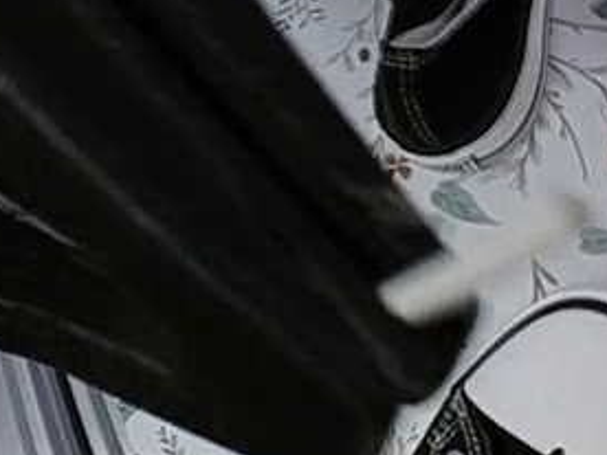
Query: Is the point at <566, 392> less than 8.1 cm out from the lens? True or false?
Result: false
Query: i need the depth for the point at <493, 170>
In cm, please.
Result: Roughly 28.1 cm from the viewpoint.
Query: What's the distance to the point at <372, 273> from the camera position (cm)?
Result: Approximately 4.9 cm.
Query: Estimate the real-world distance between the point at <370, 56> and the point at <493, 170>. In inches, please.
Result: ~3.4 in
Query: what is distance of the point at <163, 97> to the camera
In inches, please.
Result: The point at <163, 97> sits about 1.8 in away.
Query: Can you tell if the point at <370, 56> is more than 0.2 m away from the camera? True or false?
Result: true
